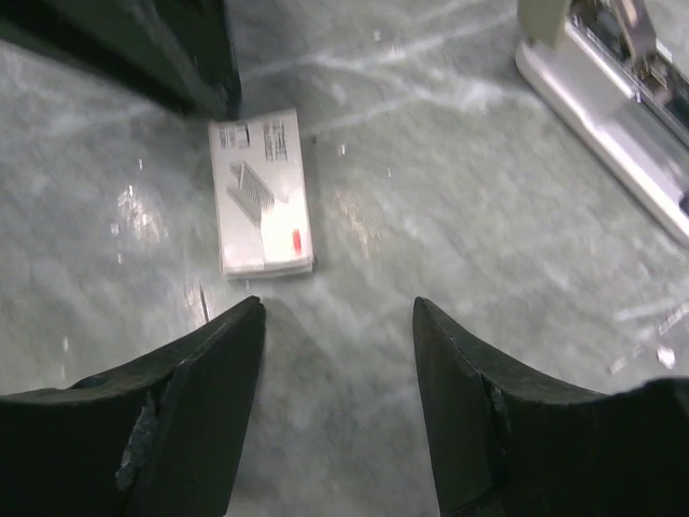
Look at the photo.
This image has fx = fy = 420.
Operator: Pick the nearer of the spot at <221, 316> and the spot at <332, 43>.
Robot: The spot at <221, 316> is in front.
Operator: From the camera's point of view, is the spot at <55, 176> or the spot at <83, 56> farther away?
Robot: The spot at <55, 176>, I'd say.
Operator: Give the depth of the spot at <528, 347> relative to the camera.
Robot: I'd estimate 15.4 cm.
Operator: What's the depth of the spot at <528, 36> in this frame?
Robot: Somewhere near 15.6 cm.
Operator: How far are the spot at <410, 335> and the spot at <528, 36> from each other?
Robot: 11.9 cm or so.
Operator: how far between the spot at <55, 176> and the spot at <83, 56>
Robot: Roughly 5.7 cm.
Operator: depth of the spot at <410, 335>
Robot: The spot at <410, 335> sits about 15.3 cm away.
